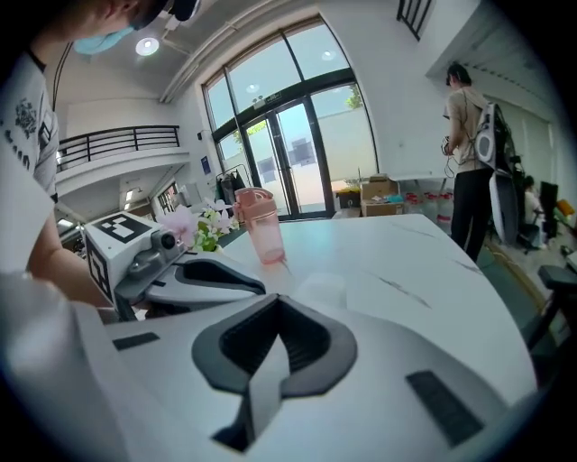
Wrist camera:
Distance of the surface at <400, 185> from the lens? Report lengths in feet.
4.3 feet

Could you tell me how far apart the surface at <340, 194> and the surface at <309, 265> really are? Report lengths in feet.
6.8 feet

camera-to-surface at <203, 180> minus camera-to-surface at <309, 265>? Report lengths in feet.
10.0 feet

